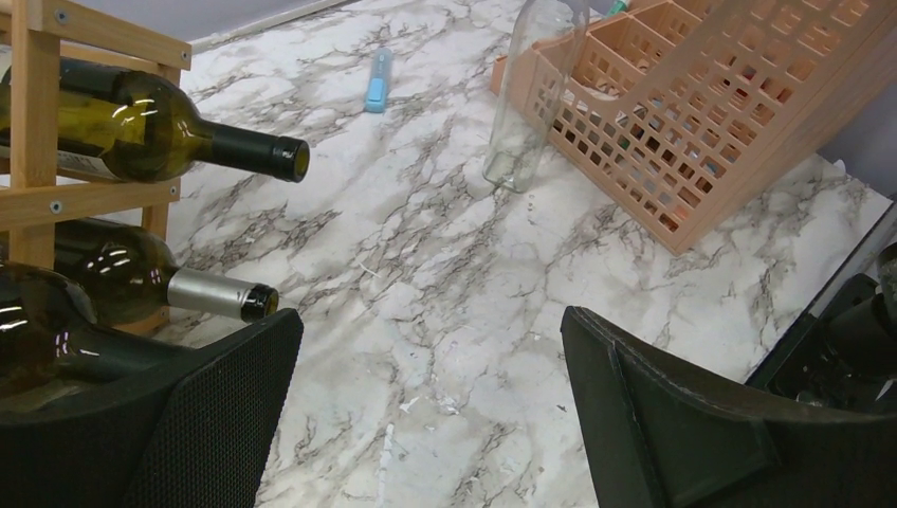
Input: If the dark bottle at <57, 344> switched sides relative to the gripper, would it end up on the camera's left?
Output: no
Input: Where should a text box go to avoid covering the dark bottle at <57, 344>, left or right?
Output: right
